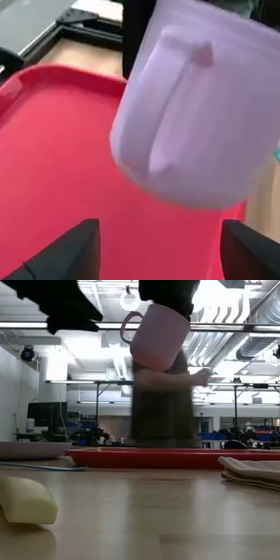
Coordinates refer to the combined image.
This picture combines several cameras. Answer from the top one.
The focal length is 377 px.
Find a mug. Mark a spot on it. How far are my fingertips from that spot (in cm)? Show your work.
Where the fingertips would meet: pixel (166, 240), depth ≈ 11.0 cm
Mug: pixel (211, 101), depth ≈ 15.3 cm
Ahead = object depth - fingertip depth = 15.3 - 11.0 = 4.3 cm
Right of the fingertips ≈ 2.2 cm
Down from the fingertips ≈ -4.9 cm
Straight-line distance = √(ahead² + right² + down²) = √(4.3² + 2.2² + (-4.9)²) = 6.9 cm
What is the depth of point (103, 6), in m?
0.757
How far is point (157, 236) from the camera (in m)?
0.400
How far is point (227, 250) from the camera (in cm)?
10.0
